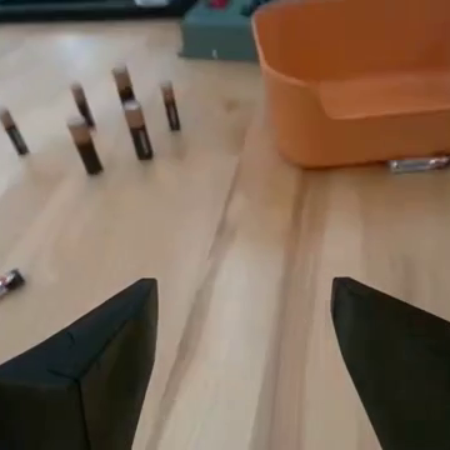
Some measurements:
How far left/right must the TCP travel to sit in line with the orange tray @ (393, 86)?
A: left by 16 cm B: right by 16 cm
B
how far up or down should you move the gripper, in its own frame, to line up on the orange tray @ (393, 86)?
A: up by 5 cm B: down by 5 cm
A
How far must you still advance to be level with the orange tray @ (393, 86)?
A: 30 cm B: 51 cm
A
